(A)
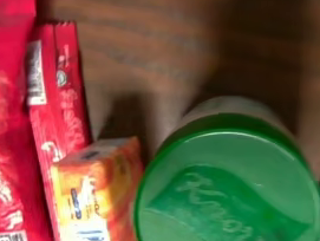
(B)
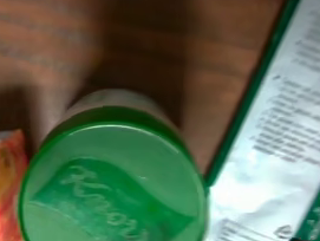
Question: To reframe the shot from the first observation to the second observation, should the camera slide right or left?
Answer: right

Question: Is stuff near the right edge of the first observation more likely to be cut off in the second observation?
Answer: no

